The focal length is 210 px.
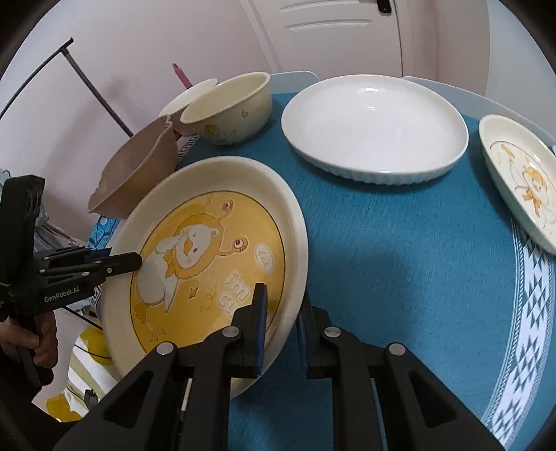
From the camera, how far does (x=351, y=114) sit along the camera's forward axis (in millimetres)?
189

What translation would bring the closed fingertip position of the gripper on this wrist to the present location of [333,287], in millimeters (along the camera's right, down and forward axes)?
(34, -4, 0)

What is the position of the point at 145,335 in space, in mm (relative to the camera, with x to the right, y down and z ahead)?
(-111, 83, 139)

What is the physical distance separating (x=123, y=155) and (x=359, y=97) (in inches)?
13.72

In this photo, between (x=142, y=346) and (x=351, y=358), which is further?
(x=142, y=346)

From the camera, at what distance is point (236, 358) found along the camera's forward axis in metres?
0.066

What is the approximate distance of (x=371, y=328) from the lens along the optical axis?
0.110 meters

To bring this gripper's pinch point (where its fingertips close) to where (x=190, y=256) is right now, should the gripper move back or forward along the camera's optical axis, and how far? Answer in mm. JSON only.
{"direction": "forward", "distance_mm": 33}

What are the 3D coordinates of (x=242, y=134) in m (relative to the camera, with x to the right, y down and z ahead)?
(-0.038, -0.110, 0.210)

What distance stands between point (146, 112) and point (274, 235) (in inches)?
32.33

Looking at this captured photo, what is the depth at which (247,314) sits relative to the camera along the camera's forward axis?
92 millimetres

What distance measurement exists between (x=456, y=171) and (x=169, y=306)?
263 mm

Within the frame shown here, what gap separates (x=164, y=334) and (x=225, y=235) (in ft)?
0.307

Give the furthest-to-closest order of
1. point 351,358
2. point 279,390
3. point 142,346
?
point 142,346 > point 279,390 > point 351,358

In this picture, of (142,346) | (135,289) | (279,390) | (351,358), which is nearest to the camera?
(351,358)

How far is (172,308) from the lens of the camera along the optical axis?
0.145 m

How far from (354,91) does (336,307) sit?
0.230 m

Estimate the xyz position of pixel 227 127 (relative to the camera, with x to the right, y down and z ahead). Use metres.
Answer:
(-0.051, -0.111, 0.194)

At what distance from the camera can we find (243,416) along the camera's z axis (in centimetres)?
10.3

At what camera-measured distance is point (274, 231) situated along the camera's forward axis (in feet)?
0.467

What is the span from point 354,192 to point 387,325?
0.099 meters

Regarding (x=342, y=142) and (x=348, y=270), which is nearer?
(x=348, y=270)

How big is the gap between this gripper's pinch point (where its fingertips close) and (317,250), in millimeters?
40

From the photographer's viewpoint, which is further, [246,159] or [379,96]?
[379,96]

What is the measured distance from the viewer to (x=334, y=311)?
0.401 ft

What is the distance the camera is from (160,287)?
157mm

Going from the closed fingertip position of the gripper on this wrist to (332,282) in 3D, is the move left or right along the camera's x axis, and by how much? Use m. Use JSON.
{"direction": "right", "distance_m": 0.033}
